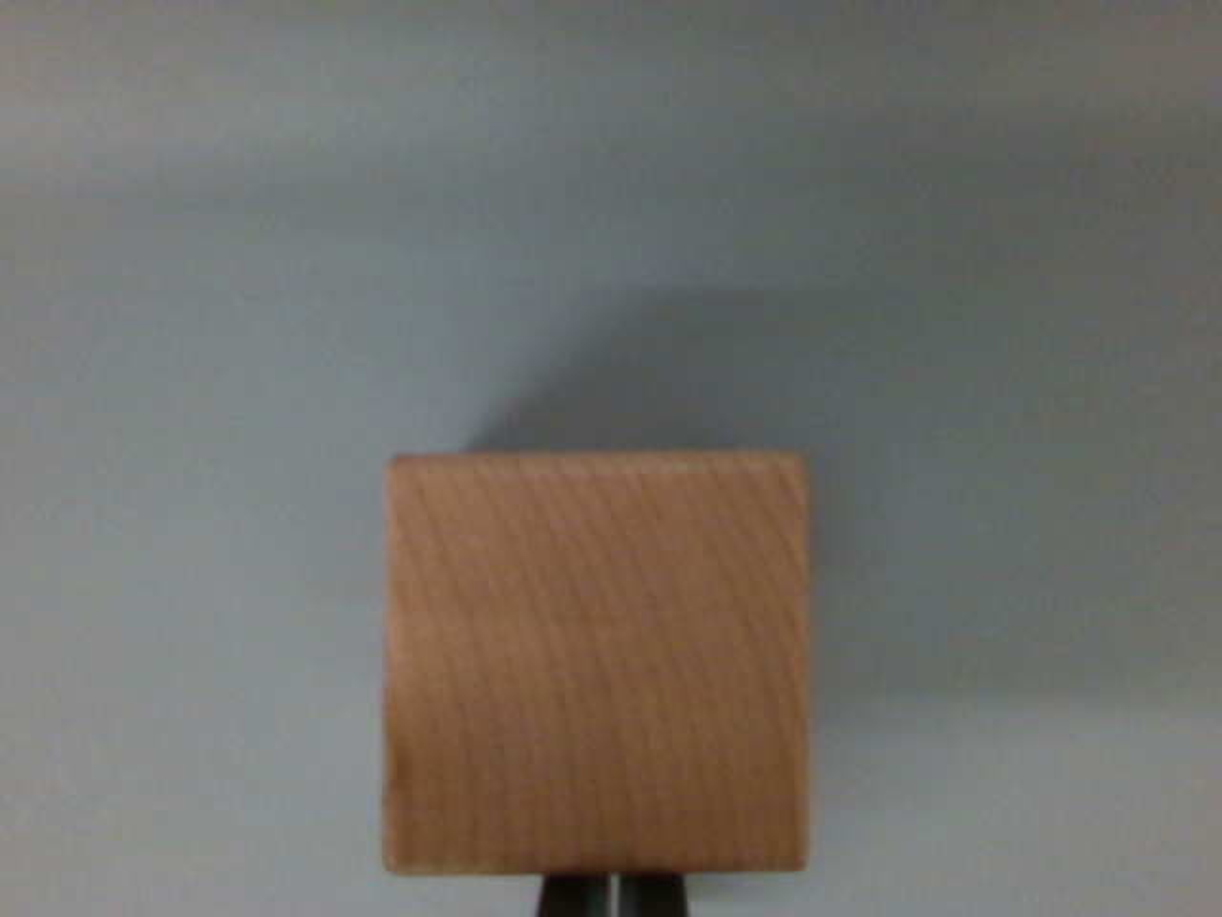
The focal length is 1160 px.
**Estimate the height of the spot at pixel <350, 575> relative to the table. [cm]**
0.0

